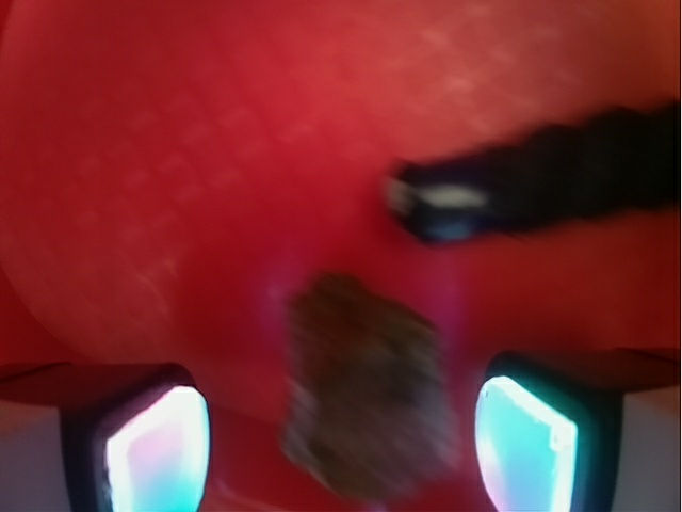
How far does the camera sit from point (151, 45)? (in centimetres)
7.9
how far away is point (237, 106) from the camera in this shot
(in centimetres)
8.0
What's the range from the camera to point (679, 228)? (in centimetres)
7.1
